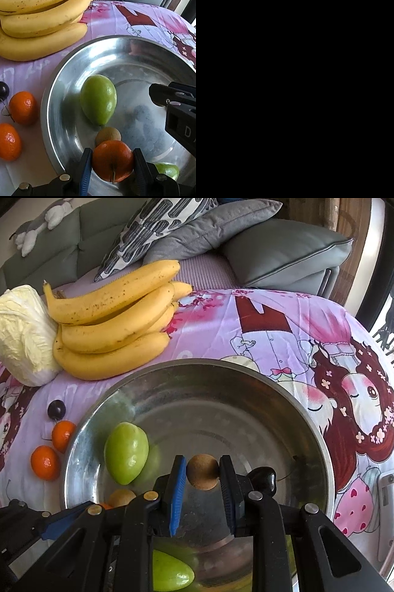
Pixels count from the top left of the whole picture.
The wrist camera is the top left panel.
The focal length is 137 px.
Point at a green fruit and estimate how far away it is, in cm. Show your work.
Location: (98, 99)
Opposite edges: (98, 74), (98, 125)
Apparent size = 125 - 74 = 51 px
Physical size ≈ 5.4 cm
Depth = focal length × physical size / apparent size = 137 × 5.4 / 51 = 14.5 cm
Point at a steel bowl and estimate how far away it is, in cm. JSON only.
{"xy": [58, 80], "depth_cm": 13.4}
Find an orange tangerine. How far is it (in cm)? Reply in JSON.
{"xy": [112, 163], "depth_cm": 10.3}
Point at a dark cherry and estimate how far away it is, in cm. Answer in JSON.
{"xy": [0, 91], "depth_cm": 12.8}
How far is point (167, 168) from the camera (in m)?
0.127
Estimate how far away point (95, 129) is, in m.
0.153
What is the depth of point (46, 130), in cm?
11.2
